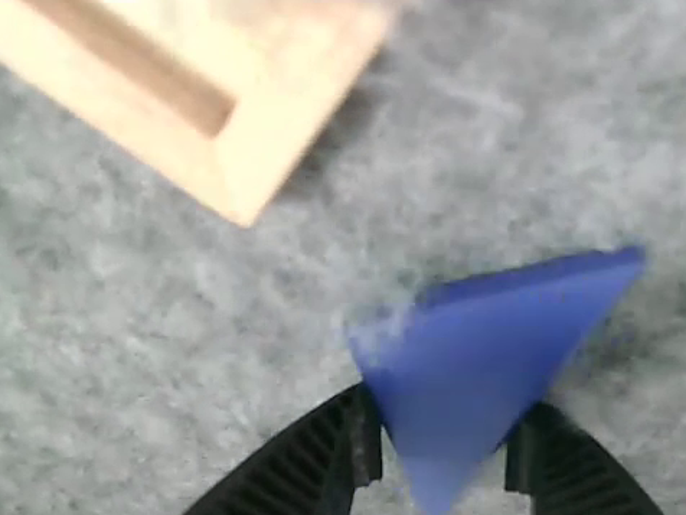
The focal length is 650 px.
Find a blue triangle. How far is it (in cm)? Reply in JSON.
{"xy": [484, 348], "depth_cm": 11.0}
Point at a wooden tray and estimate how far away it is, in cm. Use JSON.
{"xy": [261, 136], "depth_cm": 8.8}
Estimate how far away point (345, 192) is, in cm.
9.9
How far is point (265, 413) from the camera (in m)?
0.125
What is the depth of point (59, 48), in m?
0.085
